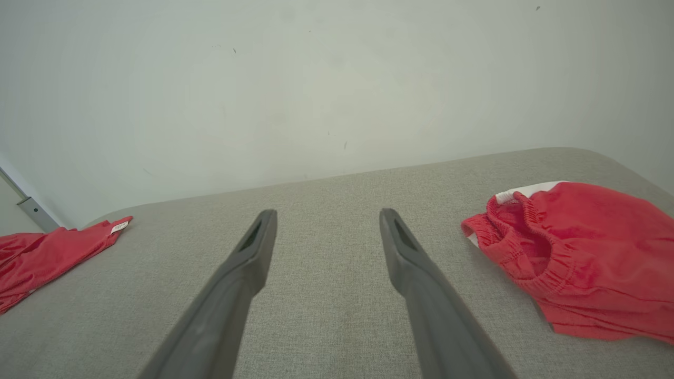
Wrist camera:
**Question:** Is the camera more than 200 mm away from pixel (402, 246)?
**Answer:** nope

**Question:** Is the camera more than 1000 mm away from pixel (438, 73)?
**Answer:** nope

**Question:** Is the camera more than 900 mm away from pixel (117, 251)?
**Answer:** nope

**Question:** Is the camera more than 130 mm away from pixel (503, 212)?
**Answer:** yep

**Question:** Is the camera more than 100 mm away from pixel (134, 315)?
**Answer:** yep

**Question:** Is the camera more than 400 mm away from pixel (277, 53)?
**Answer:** yep

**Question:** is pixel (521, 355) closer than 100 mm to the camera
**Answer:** nope

